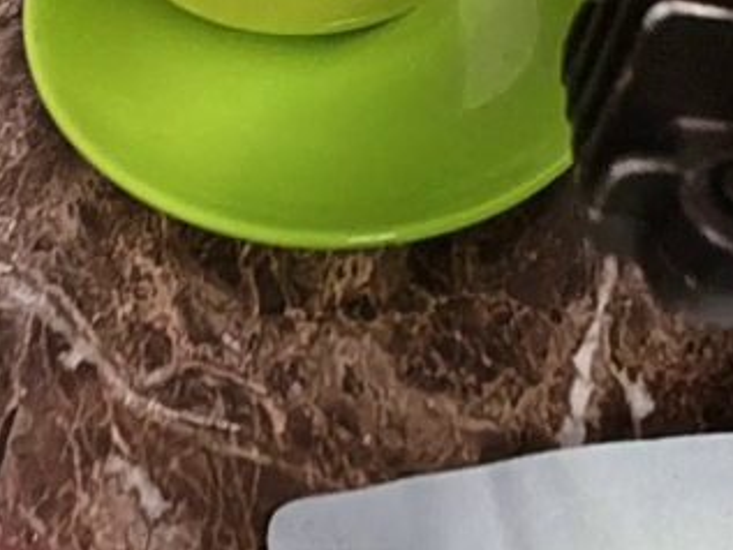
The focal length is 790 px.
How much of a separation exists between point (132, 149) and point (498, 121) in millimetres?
83

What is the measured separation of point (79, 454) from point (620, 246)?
0.420ft

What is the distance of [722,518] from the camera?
0.500 ft

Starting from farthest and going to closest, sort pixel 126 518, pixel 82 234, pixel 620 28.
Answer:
pixel 82 234 → pixel 126 518 → pixel 620 28

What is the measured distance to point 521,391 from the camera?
6.56 inches

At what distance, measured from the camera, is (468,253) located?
0.583ft

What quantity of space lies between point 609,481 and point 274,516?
69 millimetres

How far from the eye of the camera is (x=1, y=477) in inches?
5.91

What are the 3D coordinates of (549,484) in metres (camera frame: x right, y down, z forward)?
(0.037, 0.043, 0.156)

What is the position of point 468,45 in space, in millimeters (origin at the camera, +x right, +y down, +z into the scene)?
(24, -58, 192)

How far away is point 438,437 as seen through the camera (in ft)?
0.529

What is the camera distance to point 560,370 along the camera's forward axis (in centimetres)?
16.9

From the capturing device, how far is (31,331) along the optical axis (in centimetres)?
16.2

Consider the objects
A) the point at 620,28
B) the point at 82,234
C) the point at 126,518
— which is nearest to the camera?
the point at 620,28

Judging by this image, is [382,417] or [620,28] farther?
[382,417]

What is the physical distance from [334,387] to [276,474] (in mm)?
22

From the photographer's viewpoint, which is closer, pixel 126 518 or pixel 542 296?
pixel 126 518

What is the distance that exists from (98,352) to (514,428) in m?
0.090

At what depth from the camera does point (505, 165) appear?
171 millimetres

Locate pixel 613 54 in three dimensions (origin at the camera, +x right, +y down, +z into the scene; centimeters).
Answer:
(1.9, -1.8, 6.0)

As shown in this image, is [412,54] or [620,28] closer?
[620,28]

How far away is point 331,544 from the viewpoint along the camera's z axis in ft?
0.493

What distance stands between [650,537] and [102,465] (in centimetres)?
11.4
